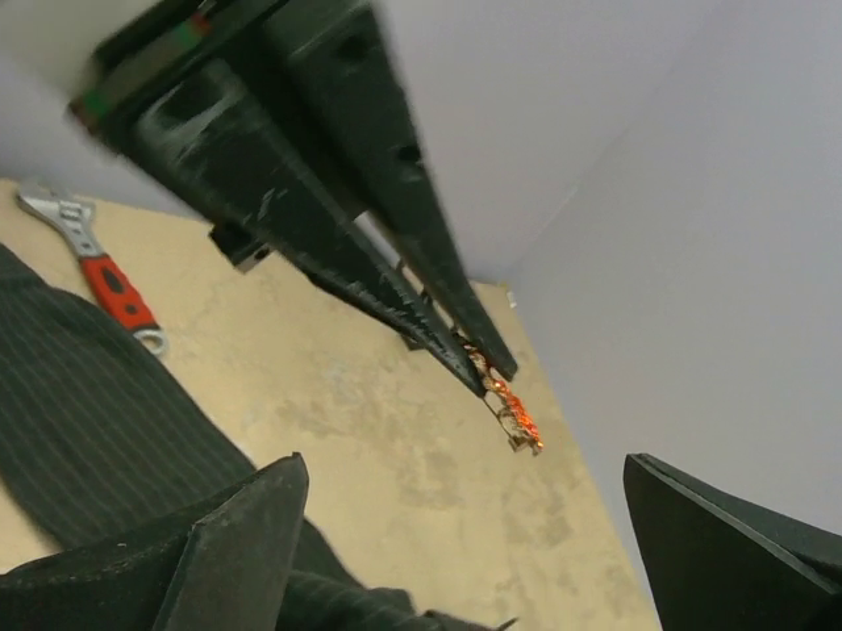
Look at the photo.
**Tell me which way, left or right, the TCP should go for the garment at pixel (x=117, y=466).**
left

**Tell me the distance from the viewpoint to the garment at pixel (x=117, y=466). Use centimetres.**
46.6

